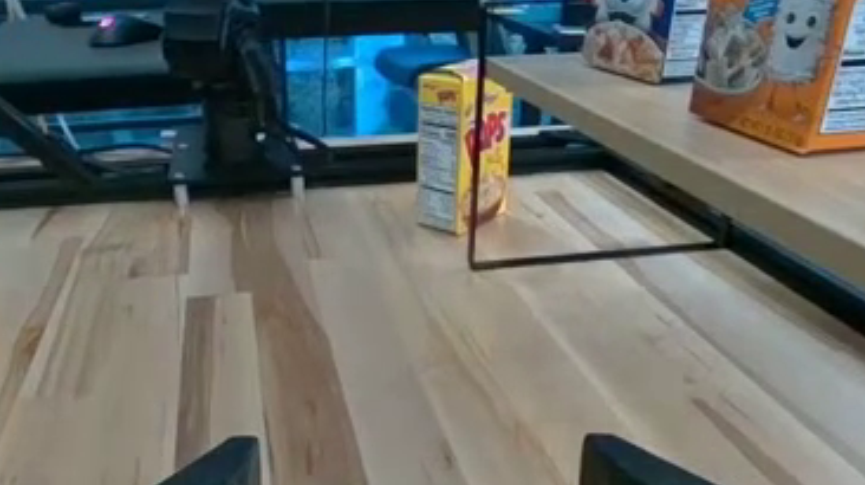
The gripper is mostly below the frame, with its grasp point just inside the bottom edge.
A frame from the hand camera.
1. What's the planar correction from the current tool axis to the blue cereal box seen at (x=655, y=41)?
14.2 centimeters to the right, 6.0 centimeters up
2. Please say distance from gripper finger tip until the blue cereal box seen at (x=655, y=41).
approximately 36.0 centimeters
